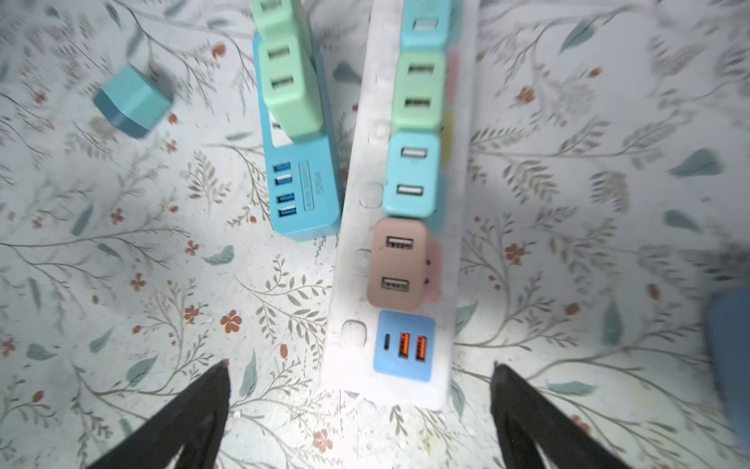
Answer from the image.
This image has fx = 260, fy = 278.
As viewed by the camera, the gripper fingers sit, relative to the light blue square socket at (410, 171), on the left.
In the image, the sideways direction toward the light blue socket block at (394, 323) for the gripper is right.
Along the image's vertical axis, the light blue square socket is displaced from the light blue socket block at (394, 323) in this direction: up.
